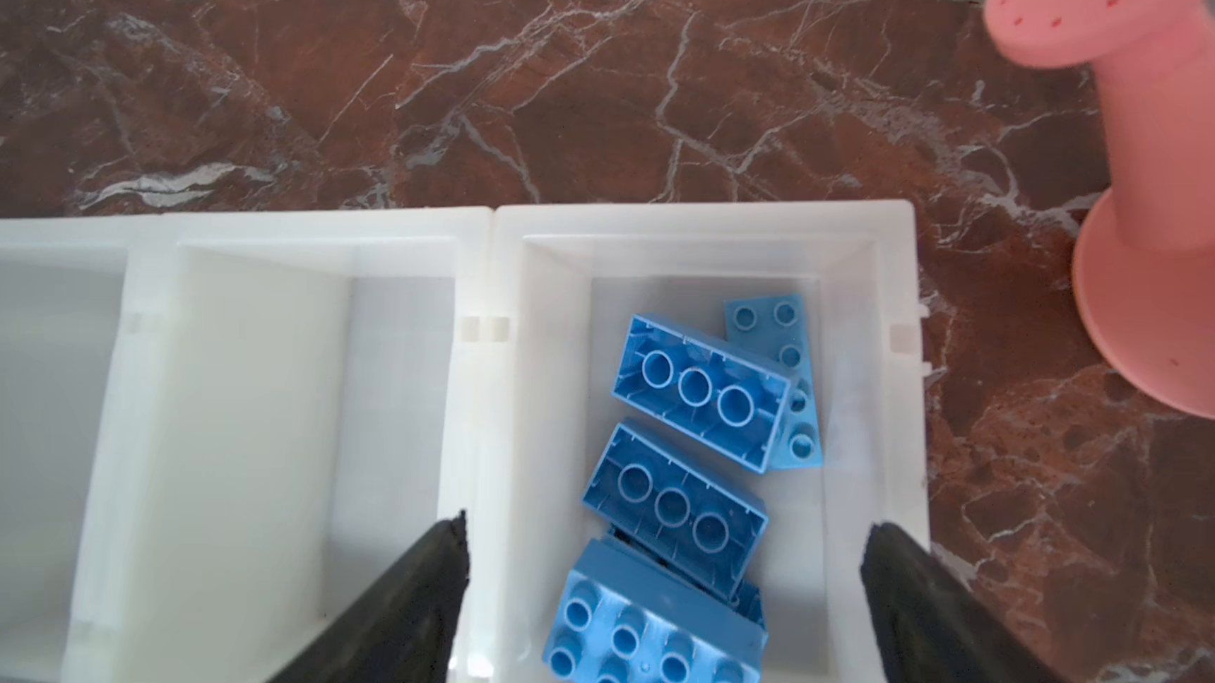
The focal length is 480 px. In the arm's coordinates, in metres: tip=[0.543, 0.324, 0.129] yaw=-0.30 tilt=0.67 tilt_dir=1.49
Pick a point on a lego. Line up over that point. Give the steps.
Lego: pixel (763, 322)
Where the gripper would land: (692, 459)
Offset right in the picture ~ 0.028 m
Offset up in the picture ~ 0.047 m
Picture right, in the arm's axes = (cos(yaw), sin(yaw)) = (cos(-0.30), sin(-0.30)) = (0.955, -0.296)
Picture up, in the arm's axes = (-sin(yaw), cos(yaw)) = (0.296, 0.955)
Move = offset right * picture right + offset up * picture up = 0.028 * (0.955, -0.296) + 0.047 * (0.296, 0.955) = (0.041, 0.037) m
Target = tip + move = (0.543, 0.324) + (0.041, 0.037) = (0.584, 0.361) m
Length of the move = sqrt(0.041**2 + 0.037**2) = 0.055 m
Already lined up (within 0.02 m)? 0.055 >= 0.02, so no
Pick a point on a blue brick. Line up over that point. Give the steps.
Blue brick: pixel (665, 501)
Where the gripper would land: (692, 459)
Offset right in the picture ~ -0.011 m
Offset up in the picture ~ -0.015 m
Picture right, in the arm's axes = (cos(yaw), sin(yaw)) = (cos(-0.30), sin(-0.30)) = (0.955, -0.296)
Picture up, in the arm's axes = (-sin(yaw), cos(yaw)) = (0.296, 0.955)
Move = offset right * picture right + offset up * picture up = -0.011 * (0.955, -0.296) + (-0.015) * (0.296, 0.955) = (-0.015, -0.011) m
Target = tip + move = (0.543, 0.324) + (-0.015, -0.011) = (0.528, 0.313) m
Length of the move = sqrt((-0.015)**2 + (-0.011)**2) = 0.019 m
Already lined up (within 0.02 m)? 0.019 < 0.02, so yes
